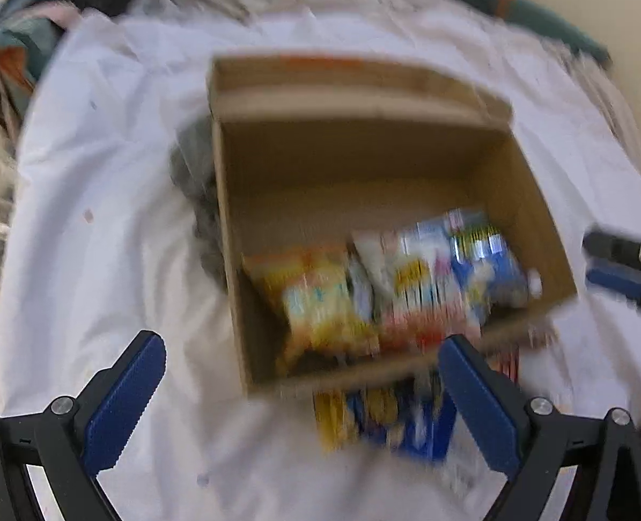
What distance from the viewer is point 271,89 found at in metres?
0.328

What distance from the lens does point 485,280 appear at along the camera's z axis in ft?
0.840

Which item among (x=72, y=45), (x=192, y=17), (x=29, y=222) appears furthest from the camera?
(x=192, y=17)

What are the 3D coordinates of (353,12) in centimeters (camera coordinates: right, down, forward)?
(9.7, -64.3, 68.3)

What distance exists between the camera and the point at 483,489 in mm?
202

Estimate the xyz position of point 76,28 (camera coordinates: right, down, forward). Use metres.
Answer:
(-0.368, -0.350, 0.303)

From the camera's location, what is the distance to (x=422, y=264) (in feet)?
0.793

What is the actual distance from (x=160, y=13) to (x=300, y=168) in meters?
0.706

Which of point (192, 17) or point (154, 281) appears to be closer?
point (154, 281)

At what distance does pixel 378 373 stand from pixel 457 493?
15.5 centimetres

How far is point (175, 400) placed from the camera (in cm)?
21.8

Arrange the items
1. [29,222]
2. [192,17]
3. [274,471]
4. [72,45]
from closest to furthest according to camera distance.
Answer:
[274,471] → [29,222] → [72,45] → [192,17]

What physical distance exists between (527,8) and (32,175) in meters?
1.475

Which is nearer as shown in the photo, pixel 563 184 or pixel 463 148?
pixel 463 148

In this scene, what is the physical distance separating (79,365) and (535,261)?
1.396ft

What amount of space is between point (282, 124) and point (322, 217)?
104 mm

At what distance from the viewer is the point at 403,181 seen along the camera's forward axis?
33.8 centimetres

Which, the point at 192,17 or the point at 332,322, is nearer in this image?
the point at 332,322

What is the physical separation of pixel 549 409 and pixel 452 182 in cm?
33.5

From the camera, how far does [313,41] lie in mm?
592

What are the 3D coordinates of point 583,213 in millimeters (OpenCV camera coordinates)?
(381, -60, 362)

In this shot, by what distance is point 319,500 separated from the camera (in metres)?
0.196

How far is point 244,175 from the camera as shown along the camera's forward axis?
26.9 cm
